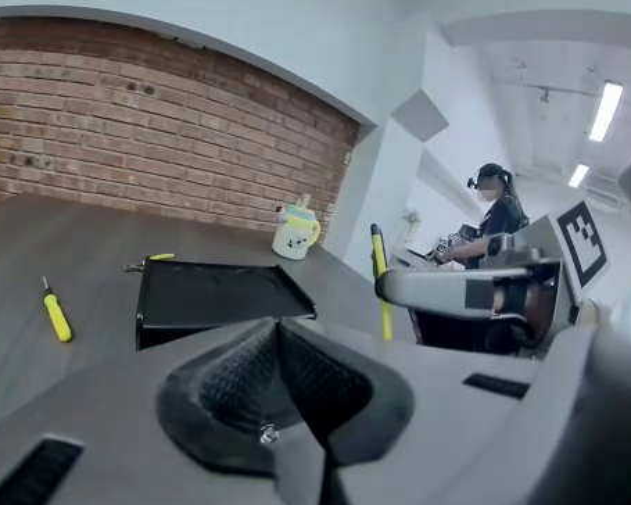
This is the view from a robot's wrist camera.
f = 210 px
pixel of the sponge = Sponge not visible.
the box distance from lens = 281 mm.
